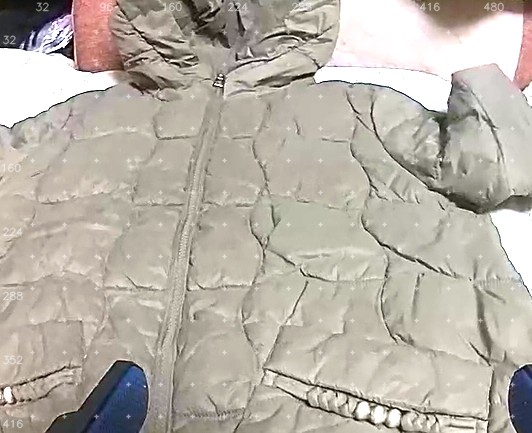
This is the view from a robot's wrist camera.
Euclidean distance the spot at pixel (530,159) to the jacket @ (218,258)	30.2 centimetres
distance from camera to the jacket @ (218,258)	34.5 centimetres
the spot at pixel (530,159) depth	38.1 centimetres
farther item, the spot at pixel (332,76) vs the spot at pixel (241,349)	The spot at pixel (332,76)
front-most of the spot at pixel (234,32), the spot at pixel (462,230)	The spot at pixel (462,230)
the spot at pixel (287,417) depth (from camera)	24.2 centimetres
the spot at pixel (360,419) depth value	24.1 centimetres
